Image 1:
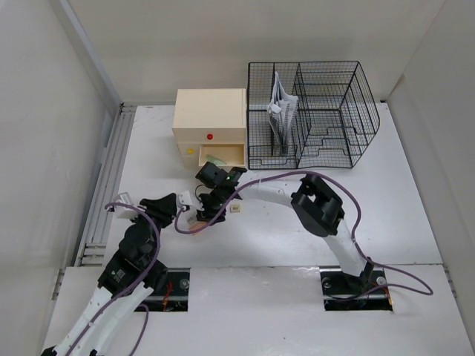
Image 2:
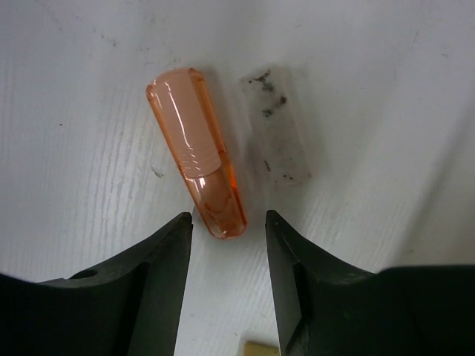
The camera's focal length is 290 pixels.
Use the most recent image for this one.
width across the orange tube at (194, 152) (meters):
0.024
